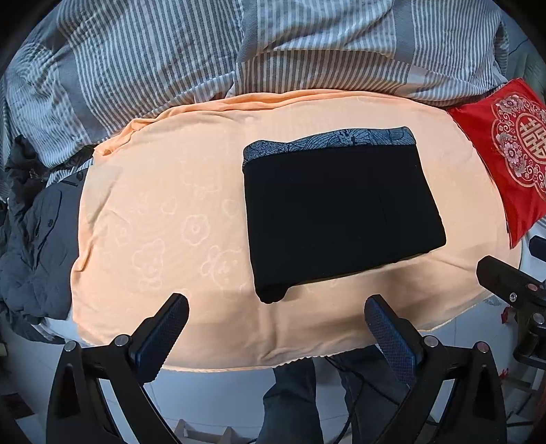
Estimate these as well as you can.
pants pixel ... (343,212)
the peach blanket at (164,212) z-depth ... 322 millimeters
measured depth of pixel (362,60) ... 310 millimeters
